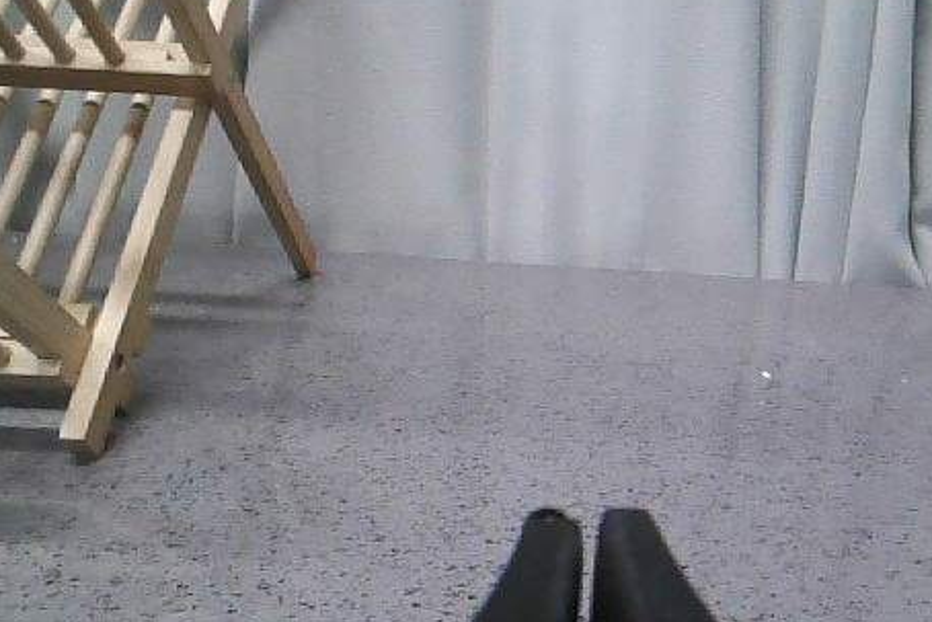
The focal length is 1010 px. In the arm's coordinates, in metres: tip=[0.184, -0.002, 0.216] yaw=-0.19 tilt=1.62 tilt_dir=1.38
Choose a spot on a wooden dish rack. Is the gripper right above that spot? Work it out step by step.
Wooden dish rack: pixel (76, 128)
Going straight down, the gripper lands: below the image
Error right in the image ≈ -0.234 m
Error up in the image ≈ 0.382 m
Image right, in the arm's axes = (cos(yaw), sin(yaw)) = (cos(-0.19), sin(-0.19)) = (0.982, -0.189)
Image up, in the arm's axes = (-sin(yaw), cos(yaw)) = (0.189, 0.982)
Move = error right × image right + error up × image up = -0.234 × (0.982, -0.189) + 0.382 × (0.189, 0.982) = (-0.158, 0.419) m
New position = tip + move = (0.184, -0.002) + (-0.158, 0.419) = (0.026, 0.417) m
Distance to move = √((-0.158)² + 0.419²) = 0.448 m
Lined up (within 0.02 m)? 0.448 ≥ 0.02, so no
